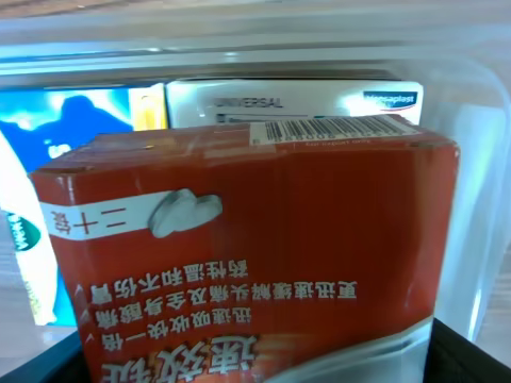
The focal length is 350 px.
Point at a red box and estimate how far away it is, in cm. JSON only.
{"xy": [256, 234], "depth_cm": 5.8}
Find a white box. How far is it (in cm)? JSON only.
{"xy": [286, 98], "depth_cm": 11.8}
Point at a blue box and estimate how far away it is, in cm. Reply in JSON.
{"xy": [43, 139], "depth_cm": 13.0}
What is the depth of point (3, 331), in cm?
22.2
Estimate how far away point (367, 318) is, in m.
0.063
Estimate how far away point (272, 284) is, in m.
0.061
